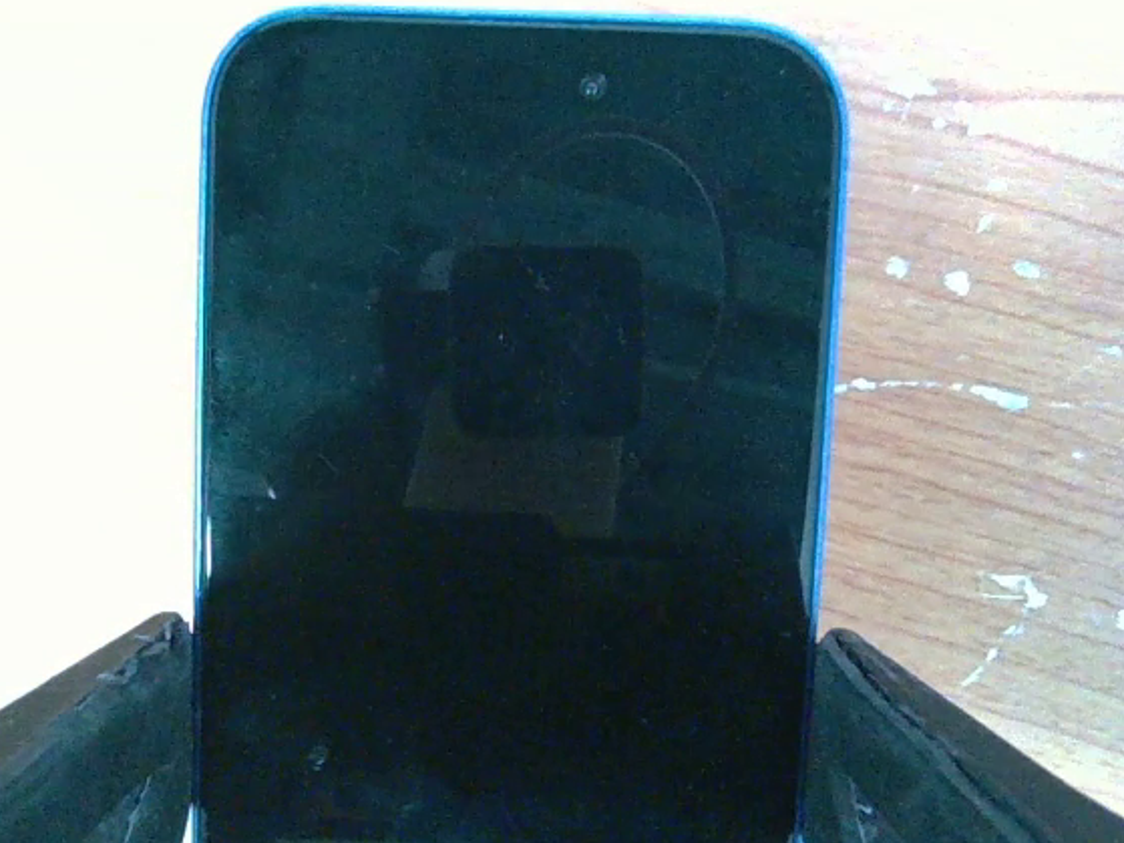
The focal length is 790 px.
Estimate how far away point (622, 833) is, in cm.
8.9
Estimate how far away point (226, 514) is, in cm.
8.8
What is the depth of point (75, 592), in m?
0.17
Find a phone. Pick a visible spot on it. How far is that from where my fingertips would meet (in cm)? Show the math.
Where the fingertips would meet: pixel (504, 656), depth ≈ 9.6 cm
Phone: pixel (521, 256), depth ≈ 8.7 cm
Ahead = object depth − fingertip depth = 8.7 − 9.6 = -0.9 cm
Right of the fingertips ≈ 0.2 cm
Down from the fingertips ≈ -4.7 cm
Straight-line distance = √(ahead² + right² + down²) = √((-0.9)² + 0.2² + (-4.7)²) = 4.8 cm
